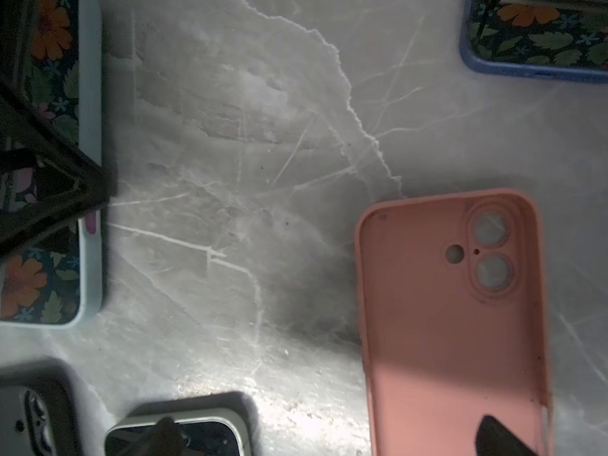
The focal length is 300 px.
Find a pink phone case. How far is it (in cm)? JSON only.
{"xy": [450, 318], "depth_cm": 13.2}
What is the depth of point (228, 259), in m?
0.145
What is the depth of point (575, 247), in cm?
12.9
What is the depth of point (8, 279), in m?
0.146
